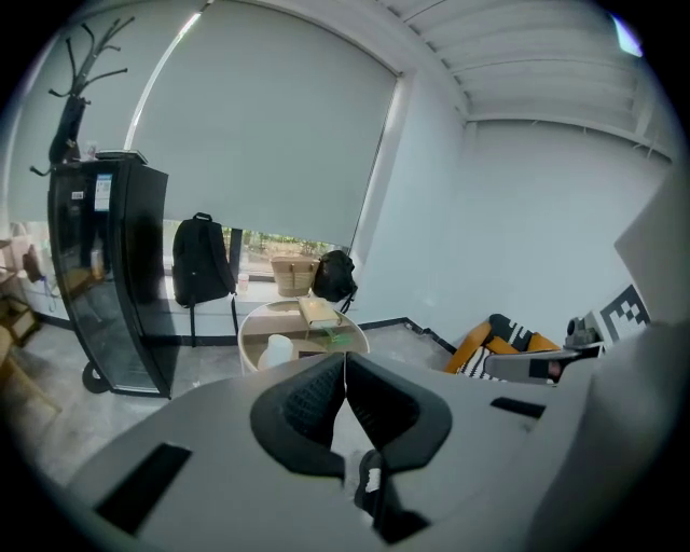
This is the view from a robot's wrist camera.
> Distance of the wicker basket seen at 291,274 from the lens? (in m) Just the number.
1.132
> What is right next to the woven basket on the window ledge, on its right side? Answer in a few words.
A black bag
> At what distance from the camera does the spot seen at 250,323 appear? (in m) Just the number.
0.723
> Tell me how far it is between the spot seen at 250,323 and the point at 212,150. (in m) Just the number.
1.092
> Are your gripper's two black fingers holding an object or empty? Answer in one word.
Empty
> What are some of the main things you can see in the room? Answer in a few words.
Glass-door cabinet, coat rack, bags, round table, window blinds
